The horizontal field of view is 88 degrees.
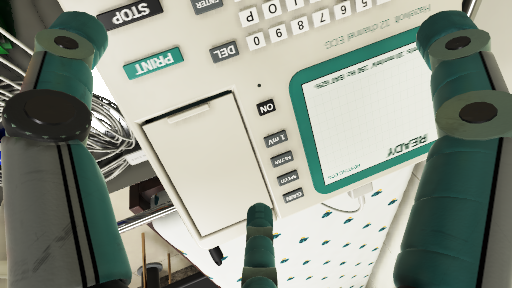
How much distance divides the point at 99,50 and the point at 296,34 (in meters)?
0.22

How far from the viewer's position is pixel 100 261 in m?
0.05

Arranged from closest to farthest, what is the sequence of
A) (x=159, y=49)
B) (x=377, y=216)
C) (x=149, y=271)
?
(x=159, y=49)
(x=377, y=216)
(x=149, y=271)

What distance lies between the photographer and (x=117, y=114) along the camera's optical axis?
0.35 m

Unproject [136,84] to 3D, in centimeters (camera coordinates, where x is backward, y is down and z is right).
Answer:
(-25.9, -5.8, -11.7)

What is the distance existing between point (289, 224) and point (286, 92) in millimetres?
510

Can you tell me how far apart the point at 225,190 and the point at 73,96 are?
26.3 cm

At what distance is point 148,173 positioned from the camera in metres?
0.44

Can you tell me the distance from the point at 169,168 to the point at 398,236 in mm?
1039

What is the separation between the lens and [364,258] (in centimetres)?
119.1

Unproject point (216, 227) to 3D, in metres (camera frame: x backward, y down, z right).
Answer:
(-0.344, 0.109, -0.052)

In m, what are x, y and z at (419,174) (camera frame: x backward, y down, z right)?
(-0.764, 0.088, 0.473)

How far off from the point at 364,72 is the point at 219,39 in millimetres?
169

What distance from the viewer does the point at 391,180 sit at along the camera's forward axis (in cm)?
73.5

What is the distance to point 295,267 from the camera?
974 millimetres

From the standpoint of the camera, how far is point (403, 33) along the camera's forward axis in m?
0.30

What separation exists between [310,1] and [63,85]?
9.92 inches

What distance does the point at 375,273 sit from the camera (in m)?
1.46

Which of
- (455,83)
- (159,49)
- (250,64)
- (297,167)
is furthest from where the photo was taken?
(297,167)

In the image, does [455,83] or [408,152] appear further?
[408,152]

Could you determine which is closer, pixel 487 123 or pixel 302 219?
pixel 487 123

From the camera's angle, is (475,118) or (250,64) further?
(250,64)

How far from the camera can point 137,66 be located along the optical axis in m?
0.25
